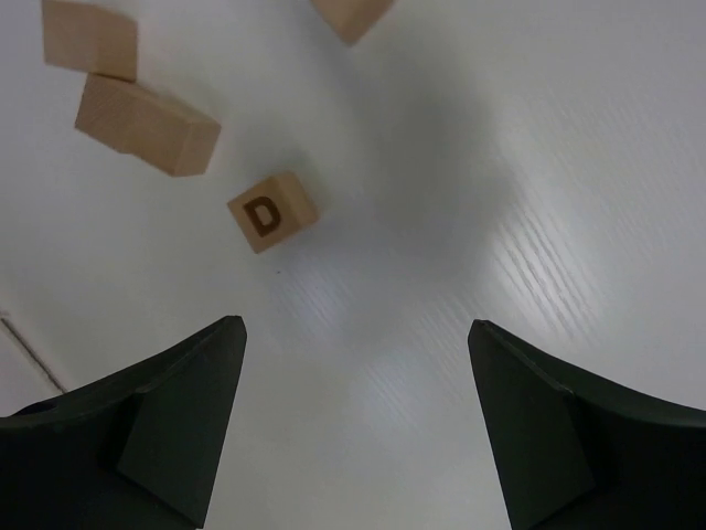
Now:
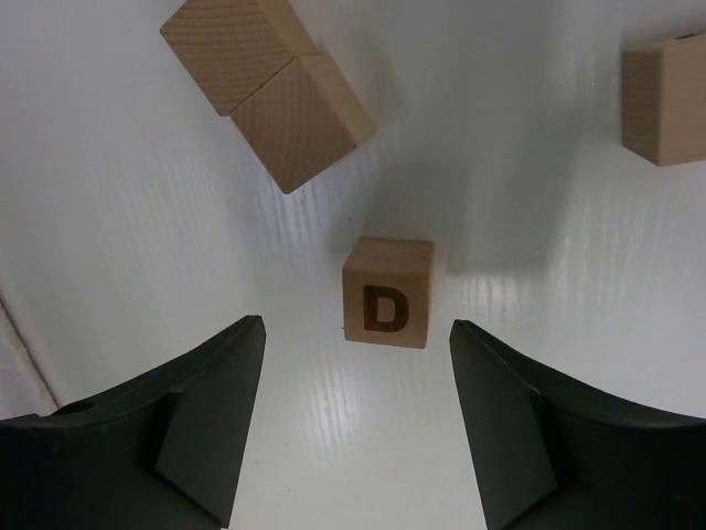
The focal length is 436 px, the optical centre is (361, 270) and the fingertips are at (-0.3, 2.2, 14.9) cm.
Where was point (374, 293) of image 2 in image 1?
[251, 207]
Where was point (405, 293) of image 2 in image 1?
[267, 195]
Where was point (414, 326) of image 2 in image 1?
[286, 216]
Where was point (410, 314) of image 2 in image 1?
[279, 208]
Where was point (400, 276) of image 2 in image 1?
[259, 185]
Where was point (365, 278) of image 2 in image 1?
[241, 200]
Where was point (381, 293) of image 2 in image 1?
[254, 204]
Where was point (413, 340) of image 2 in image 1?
[292, 228]
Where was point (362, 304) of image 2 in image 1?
[249, 219]
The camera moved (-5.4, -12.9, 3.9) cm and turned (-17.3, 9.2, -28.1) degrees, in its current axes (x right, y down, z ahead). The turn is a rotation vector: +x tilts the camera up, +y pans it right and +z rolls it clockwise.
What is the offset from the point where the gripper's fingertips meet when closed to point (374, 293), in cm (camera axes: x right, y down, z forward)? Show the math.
In image 1: (251, 207)
Lens distortion: small
With the camera's turn undone = (251, 207) rotated by (17.3, -9.2, 28.1) degrees = (244, -14)
Shift in y = -14 - 293 = -307 px
Pixels from centre = -14 - 270 = -284 px
Depth = (focal length * move down - pixels from centre * move ahead) / shift = (436 * (-12.9) - (-284) * 3.9) / (-307) = (-5624.4 - (-1107.6)) / (-307) = -4516.8 / (-307) = 14.7 cm
Right of the camera = (x - centre x) * depth / focal length = (374 - 361) * 14.7 / 436 = 0.4 cm
Down from the camera = (y - centre y) * depth / focal length = (293 - 270) * 14.7 / 436 = 0.8 cm
Offset = (right, down, depth) - fingertips = (0.4, 0.8, 14.7) - (-0.3, 2.2, 14.9) = (0.7, -1.4, -0.2) cm
Between the fingers? maybe
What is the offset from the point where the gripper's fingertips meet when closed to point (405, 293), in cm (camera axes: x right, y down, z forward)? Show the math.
In image 1: (267, 195)
Lens distortion: small
With the camera's turn undone = (267, 195) rotated by (17.3, -9.2, 28.1) degrees = (267, -17)
Shift in y = -17 - 293 = -310 px
Pixels from centre = -17 - 270 = -287 px
Depth = (focal length * move down - pixels from centre * move ahead) / shift = (436 * (-12.9) - (-287) * 3.9) / (-310) = (-5624.4 - (-1119.3)) / (-310) = -4505.1 / (-310) = 14.5 cm
Right of the camera = (x - centre x) * depth / focal length = (405 - 361) * 14.5 / 436 = 1.5 cm
Down from the camera = (y - centre y) * depth / focal length = (293 - 270) * 14.5 / 436 = 0.8 cm
Offset = (right, down, depth) - fingertips = (1.5, 0.8, 14.5) - (-0.3, 2.2, 14.9) = (1.8, -1.4, -0.4) cm
Between the fingers? maybe
